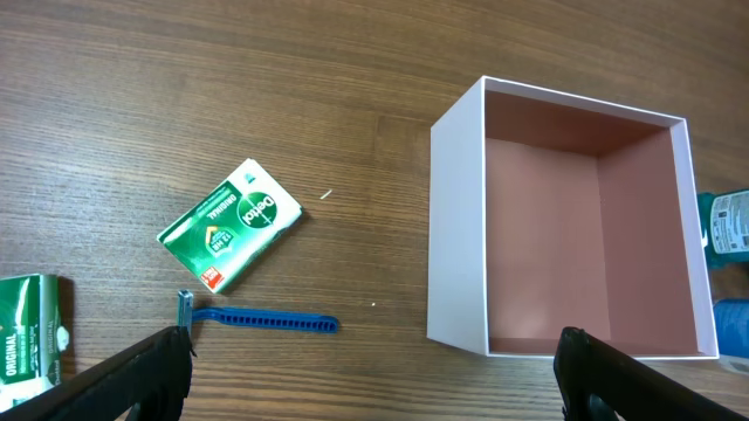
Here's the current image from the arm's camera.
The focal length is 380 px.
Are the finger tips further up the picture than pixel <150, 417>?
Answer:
Yes
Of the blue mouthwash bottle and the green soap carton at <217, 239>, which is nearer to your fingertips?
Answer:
The green soap carton
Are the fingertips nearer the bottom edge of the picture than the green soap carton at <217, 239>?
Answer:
Yes
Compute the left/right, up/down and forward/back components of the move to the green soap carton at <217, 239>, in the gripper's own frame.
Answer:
Left 4.3 inches, down 2.4 inches, forward 6.2 inches
